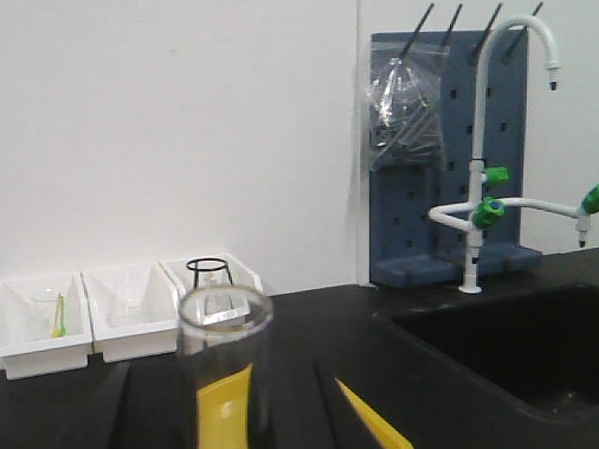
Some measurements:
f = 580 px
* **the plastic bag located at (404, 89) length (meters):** 0.24
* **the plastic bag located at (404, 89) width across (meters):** 0.15
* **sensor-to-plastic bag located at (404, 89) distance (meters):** 1.22
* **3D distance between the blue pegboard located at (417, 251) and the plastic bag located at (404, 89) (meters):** 0.37
